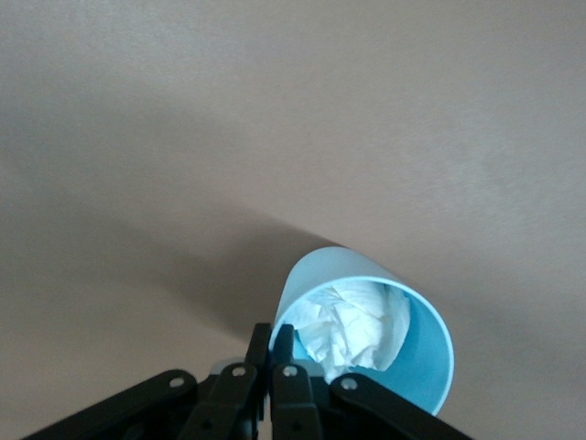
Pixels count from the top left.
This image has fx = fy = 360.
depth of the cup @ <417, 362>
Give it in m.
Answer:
The camera is 0.173 meters from the cup @ <417, 362>.
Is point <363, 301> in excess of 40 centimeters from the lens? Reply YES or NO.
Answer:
NO
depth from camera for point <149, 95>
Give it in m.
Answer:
I'd estimate 0.192 meters.
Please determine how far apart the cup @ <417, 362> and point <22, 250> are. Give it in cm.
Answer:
I get 23.1 centimeters.
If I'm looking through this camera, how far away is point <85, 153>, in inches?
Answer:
The depth is 7.8 inches.
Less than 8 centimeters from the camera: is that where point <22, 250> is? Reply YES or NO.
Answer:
NO
